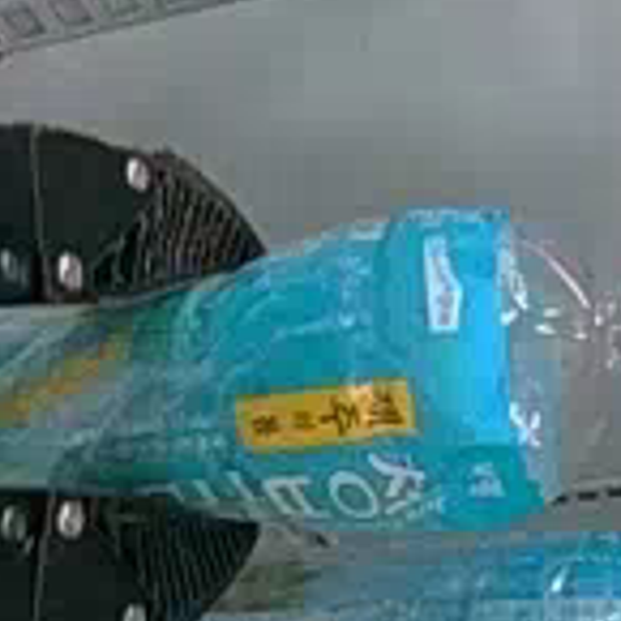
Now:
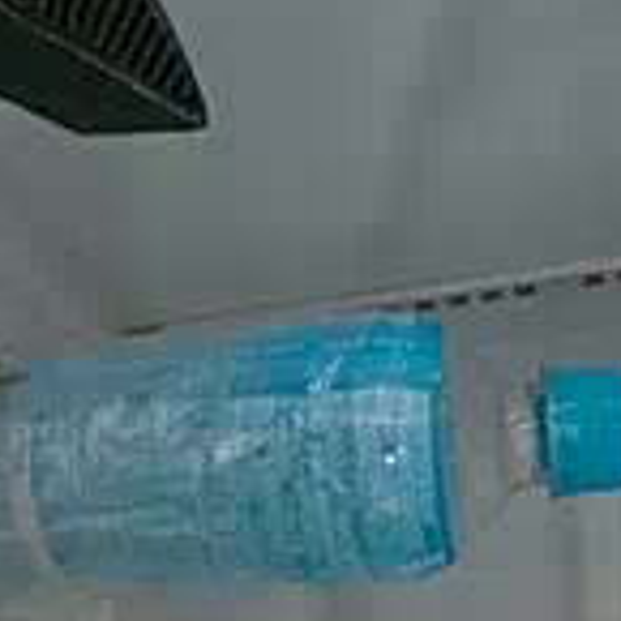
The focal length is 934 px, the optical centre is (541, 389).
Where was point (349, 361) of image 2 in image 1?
[572, 573]
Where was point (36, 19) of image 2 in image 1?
hidden
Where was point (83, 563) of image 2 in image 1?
out of view
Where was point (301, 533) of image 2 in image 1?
out of view
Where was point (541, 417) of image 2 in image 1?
out of view
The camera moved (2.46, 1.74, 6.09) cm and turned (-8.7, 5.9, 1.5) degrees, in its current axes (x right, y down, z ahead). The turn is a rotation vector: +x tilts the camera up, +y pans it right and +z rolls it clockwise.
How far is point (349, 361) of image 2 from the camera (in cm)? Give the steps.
In image 1: (572, 573)
Lens distortion: small
Corrected for the turn = (572, 573) rotated by (8.7, -5.9, -1.5) degrees = (479, 429)
Disparity in x = 479 − 349 = 130 px
Pixels from centre = 479 − 541 = -62 px
Depth = (focal length × move right − pixels from centre × move ahead) ÷ disparity = (934 × 2.46 − (-62) × 6.09) ÷ 130 = (2297.64 − (-377.58)) ÷ 130 = 2675.22 ÷ 130 = 20.6 cm
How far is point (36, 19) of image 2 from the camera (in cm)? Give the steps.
In image 1: hidden, so can't triangulate
Depth ≈ 12.7 cm
